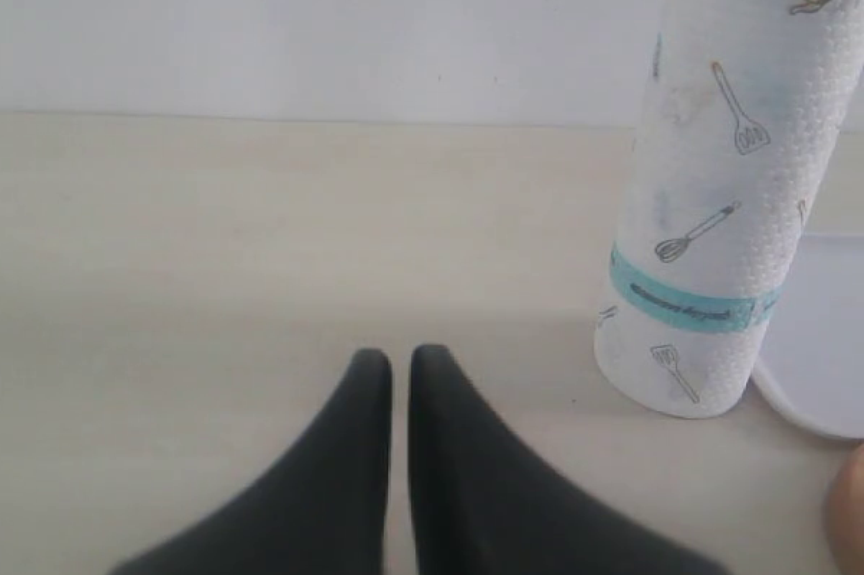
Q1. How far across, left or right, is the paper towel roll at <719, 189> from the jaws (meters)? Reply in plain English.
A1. To line the gripper up with the paper towel roll at <719, 189>, it needs to move 0.134m to the right.

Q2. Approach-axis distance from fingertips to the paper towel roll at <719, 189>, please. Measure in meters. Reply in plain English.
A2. The forward distance from the fingertips along the tool axis to the paper towel roll at <719, 189> is 0.191m.

